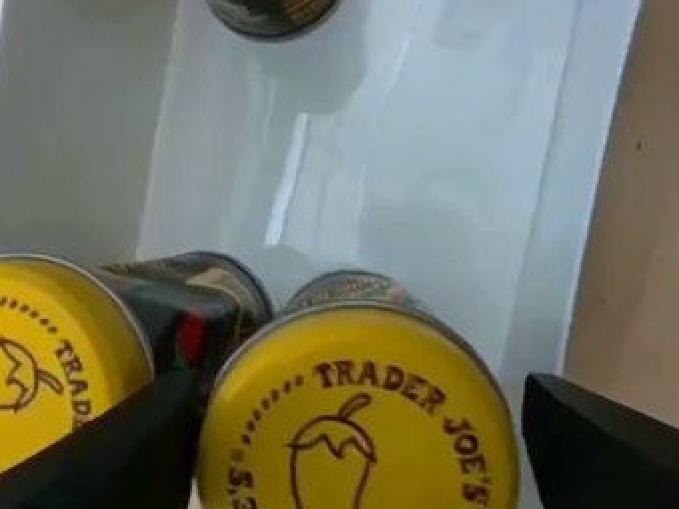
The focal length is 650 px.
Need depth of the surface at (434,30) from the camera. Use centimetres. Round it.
20cm

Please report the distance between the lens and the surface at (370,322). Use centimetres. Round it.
9cm

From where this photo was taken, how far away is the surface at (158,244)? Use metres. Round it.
0.21m

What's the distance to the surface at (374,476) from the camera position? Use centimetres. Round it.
9cm

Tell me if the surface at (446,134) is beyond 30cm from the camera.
No

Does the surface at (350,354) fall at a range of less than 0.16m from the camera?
Yes

